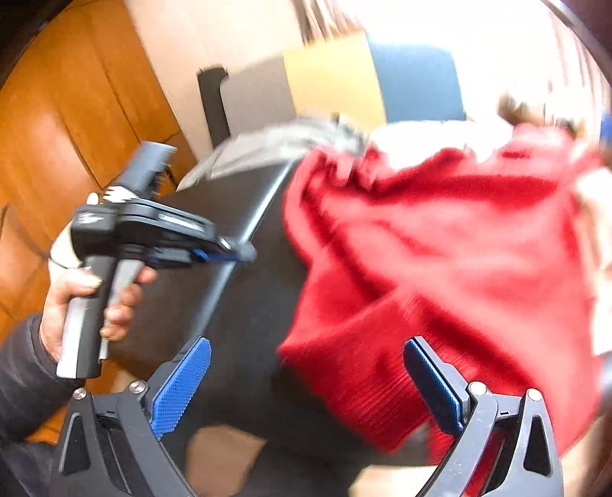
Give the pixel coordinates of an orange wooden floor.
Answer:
(57, 114)

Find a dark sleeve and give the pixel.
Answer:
(23, 367)

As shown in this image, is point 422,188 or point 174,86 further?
point 174,86

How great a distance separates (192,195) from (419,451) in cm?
64.3

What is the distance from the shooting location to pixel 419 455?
106 mm

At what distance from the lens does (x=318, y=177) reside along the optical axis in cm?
29.4

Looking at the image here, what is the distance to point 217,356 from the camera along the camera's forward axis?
0.667ft

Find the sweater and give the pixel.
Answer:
(439, 260)

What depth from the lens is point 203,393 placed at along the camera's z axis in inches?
7.03

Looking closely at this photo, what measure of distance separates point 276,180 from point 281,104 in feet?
2.341

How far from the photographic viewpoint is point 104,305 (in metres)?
0.134

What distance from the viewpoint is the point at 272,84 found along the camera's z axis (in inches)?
32.16

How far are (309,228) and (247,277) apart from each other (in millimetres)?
89

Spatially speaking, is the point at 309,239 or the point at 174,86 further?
the point at 174,86

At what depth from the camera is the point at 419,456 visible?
10.5 cm

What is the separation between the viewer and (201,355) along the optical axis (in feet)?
0.316

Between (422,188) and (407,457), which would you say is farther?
(422,188)

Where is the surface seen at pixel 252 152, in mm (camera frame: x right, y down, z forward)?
(-193, -429, 787)

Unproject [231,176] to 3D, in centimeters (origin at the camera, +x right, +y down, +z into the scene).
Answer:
(-17.9, -22.8, 53.2)

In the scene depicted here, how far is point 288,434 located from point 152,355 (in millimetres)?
184
